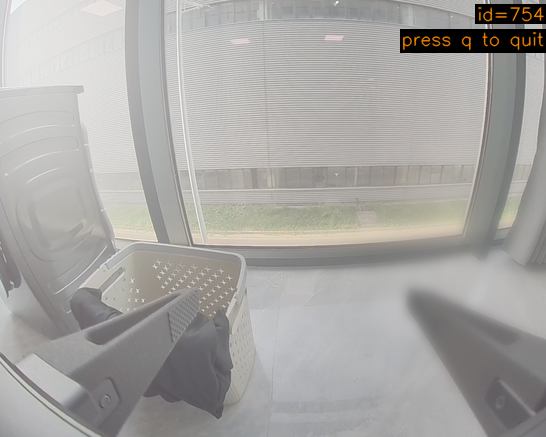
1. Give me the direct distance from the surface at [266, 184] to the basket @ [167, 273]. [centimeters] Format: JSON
{"answer_cm": 51.4}
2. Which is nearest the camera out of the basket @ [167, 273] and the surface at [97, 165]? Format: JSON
{"answer": "basket @ [167, 273]"}
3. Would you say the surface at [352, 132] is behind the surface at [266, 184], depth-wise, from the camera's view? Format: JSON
{"answer": false}
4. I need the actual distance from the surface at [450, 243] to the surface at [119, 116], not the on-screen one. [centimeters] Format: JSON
{"answer_cm": 169.1}
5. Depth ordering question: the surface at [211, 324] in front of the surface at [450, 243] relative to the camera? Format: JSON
{"answer": true}
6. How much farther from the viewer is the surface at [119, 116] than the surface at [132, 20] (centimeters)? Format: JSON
{"answer_cm": 31.3}
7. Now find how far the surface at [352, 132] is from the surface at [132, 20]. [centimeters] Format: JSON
{"answer_cm": 93.2}
